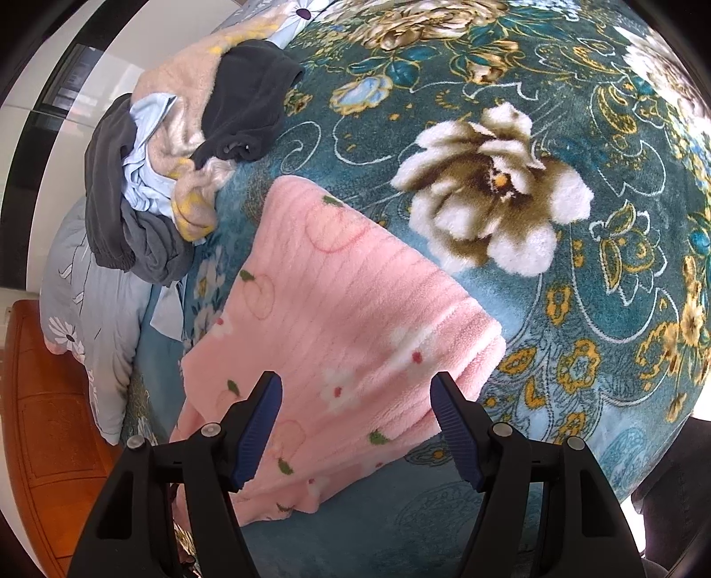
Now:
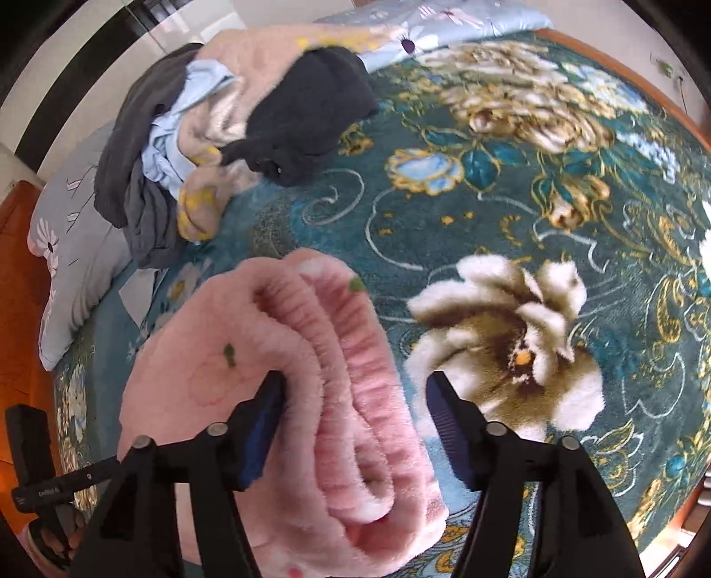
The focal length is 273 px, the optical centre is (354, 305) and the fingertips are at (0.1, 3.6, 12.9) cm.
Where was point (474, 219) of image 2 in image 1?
[414, 107]
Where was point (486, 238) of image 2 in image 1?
[429, 114]
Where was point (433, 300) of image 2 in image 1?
[409, 172]
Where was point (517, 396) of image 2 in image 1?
[511, 210]
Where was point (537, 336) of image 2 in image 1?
[504, 161]
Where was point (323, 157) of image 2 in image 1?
[276, 123]
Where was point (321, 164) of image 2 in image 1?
[277, 129]
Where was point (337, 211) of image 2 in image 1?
[308, 153]
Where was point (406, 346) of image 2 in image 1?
[404, 212]
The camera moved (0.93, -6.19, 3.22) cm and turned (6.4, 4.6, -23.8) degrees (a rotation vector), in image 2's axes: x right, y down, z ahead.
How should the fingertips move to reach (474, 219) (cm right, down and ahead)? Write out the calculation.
Same point in image 1: (414, 107)
Lens distortion: too large to triangulate
Depth ≈ 20.6 cm
Right of the camera ≈ 10.1 cm
Down from the camera ≈ -7.2 cm
From the fingertips = (right, down, depth) − fingertips = (10.1, -7.2, 20.6) − (0.1, 3.6, 12.9) = (10.0, -10.8, 7.7) cm
If I closed now, would that point be between the fingertips? no
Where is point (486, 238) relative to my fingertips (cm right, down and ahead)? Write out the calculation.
Same point in image 1: (429, 114)
Lens distortion: too large to triangulate
Depth ≈ 19.7 cm
Right of the camera ≈ 10.7 cm
Down from the camera ≈ -5.4 cm
From the fingertips = (right, down, depth) − fingertips = (10.7, -5.4, 19.7) − (0.1, 3.6, 12.9) = (10.6, -9.0, 6.8) cm
If I closed now, would that point be between the fingertips? no
